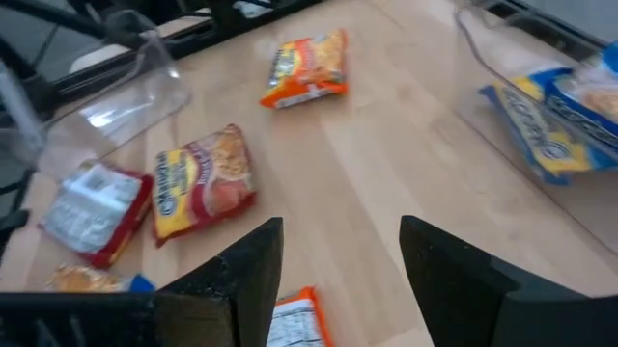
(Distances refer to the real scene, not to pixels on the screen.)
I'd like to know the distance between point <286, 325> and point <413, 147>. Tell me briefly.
About 8.5 in, straight-line.
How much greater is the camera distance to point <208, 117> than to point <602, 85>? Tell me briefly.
Estimated 7.9 in.
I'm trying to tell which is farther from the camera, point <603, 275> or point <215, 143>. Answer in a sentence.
Point <215, 143> is the farther one.
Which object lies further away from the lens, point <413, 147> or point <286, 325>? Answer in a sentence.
Point <413, 147> is more distant.
